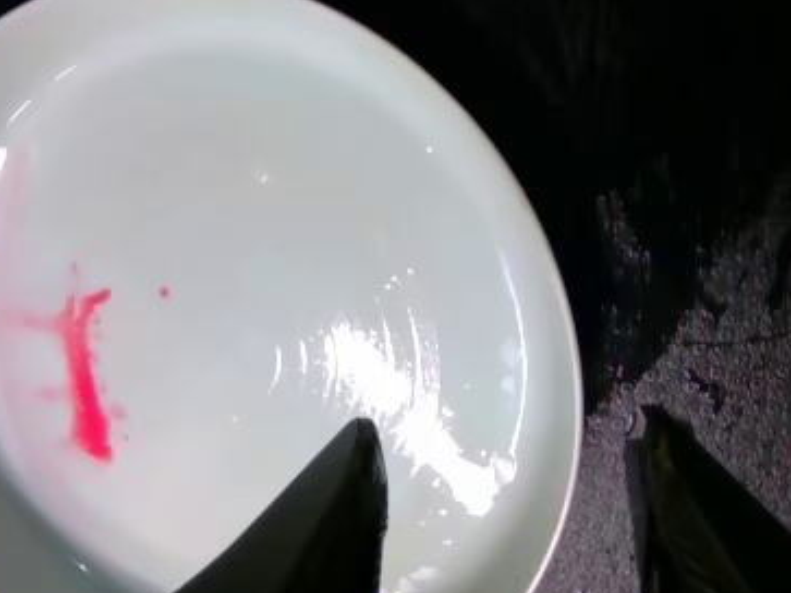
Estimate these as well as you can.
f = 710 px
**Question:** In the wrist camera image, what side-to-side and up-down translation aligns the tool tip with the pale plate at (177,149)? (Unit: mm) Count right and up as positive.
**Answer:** -76, +14

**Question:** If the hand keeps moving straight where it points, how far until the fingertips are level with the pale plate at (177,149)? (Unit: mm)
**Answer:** 89

